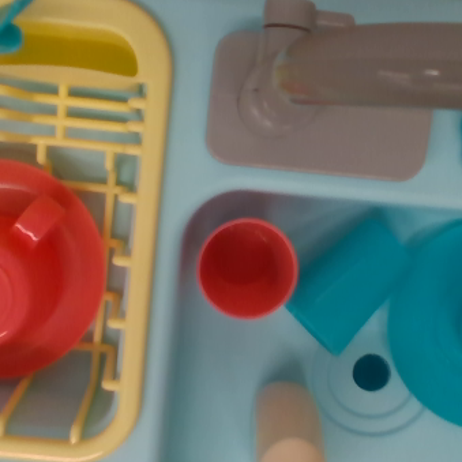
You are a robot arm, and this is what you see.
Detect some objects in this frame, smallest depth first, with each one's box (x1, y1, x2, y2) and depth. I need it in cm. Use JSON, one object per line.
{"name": "teal cup", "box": [286, 218, 410, 356], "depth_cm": 36.9}
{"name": "red cup", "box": [198, 218, 298, 319], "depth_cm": 39.3}

